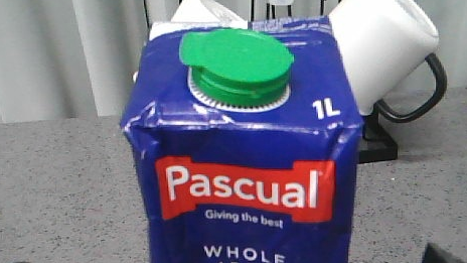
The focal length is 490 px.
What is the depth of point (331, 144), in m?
0.141
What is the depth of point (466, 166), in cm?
47.1
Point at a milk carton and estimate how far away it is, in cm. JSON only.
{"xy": [242, 120], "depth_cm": 14.3}
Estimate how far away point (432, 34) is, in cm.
40.1
